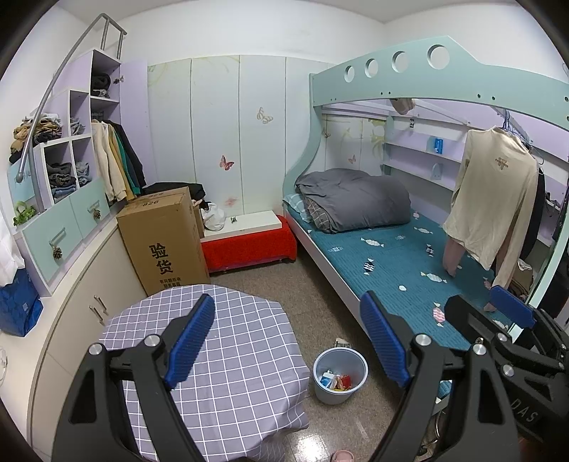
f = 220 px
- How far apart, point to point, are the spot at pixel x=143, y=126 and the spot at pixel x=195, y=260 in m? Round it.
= 1.1
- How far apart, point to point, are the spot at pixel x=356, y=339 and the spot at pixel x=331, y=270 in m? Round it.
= 0.5
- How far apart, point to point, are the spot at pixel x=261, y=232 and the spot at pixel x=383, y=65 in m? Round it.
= 1.4
